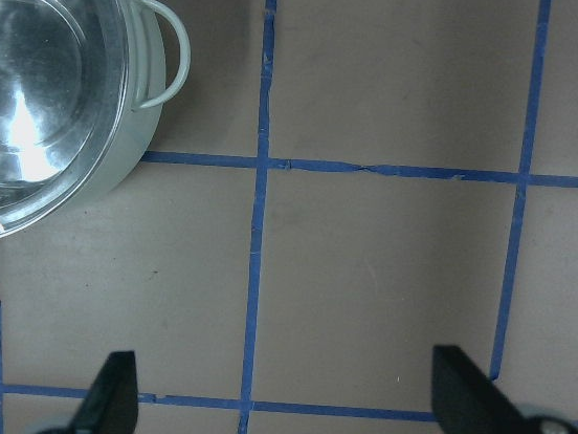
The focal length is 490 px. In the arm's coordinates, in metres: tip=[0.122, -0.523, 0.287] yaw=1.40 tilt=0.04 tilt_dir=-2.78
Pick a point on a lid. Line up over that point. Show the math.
Lid: pixel (18, 53)
Where the gripper would land: (265, 221)
Error right in the picture: about -0.199 m
Error up in the picture: about 0.149 m
Picture right, in the arm's axes = (cos(yaw), sin(yaw)) = (cos(1.40), sin(1.40)) = (0.170, 0.985)
Picture up, in the arm's axes = (-sin(yaw), cos(yaw)) = (-0.985, 0.170)
Move = error right * picture right + error up * picture up = -0.199 * (0.170, 0.985) + 0.149 * (-0.985, 0.170) = (-0.181, -0.171) m
Target = tip + move = (0.122, -0.523) + (-0.181, -0.171) = (-0.059, -0.694) m
Distance to move = sqrt((-0.181)^2 + (-0.171)^2) = 0.249 m
Lined up before the move (within 0.02 m)? 0.249 >= 0.02, so no
